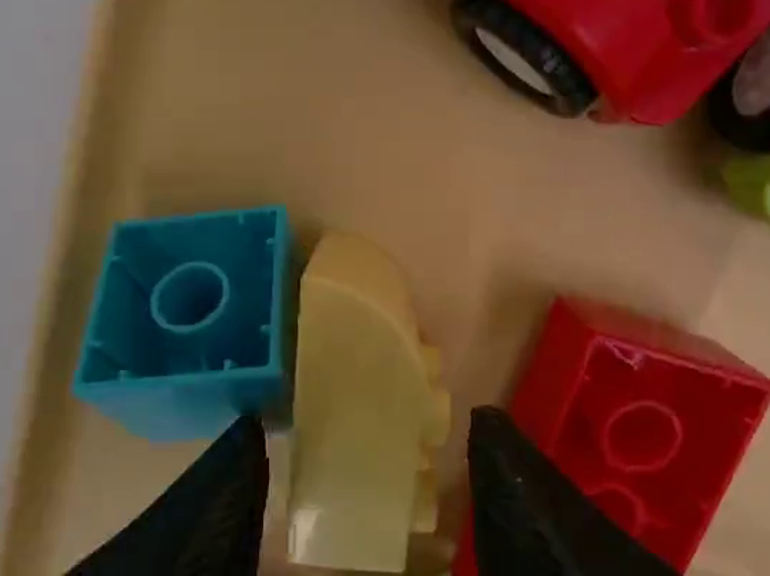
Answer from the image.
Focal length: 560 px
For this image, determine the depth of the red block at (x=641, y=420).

Depth: 0.097 m.

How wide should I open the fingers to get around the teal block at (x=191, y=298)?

I'd say 0.031 m.

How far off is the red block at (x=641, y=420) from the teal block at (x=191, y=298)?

It's about 0.080 m.

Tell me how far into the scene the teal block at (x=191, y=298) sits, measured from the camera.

0.093 m.

